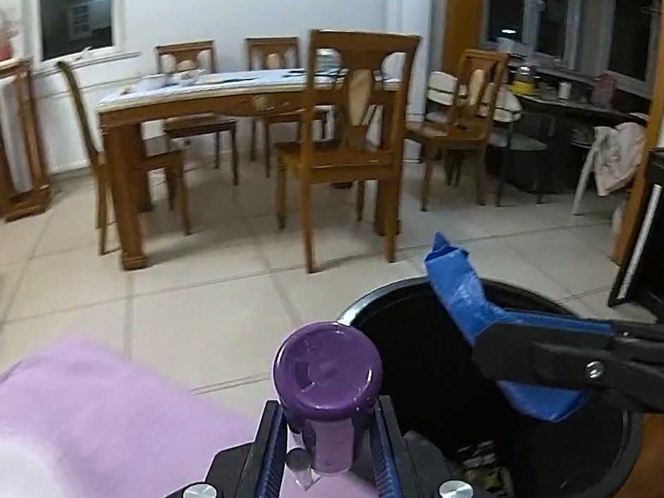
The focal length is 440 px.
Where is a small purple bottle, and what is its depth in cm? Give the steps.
Position in the image: (328, 368)
Edge pixels: (285, 412), (381, 379)
Span in pixels = sqrt((381 - 285)^2 + (412 - 379)^2) = 102 px
Real span ≈ 2.3 cm
Distance = focal length * real span / span in pixels = 440 * 2.3 / 102 = 9.9 cm
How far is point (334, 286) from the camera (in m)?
1.897
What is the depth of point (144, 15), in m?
2.606
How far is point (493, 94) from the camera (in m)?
2.454
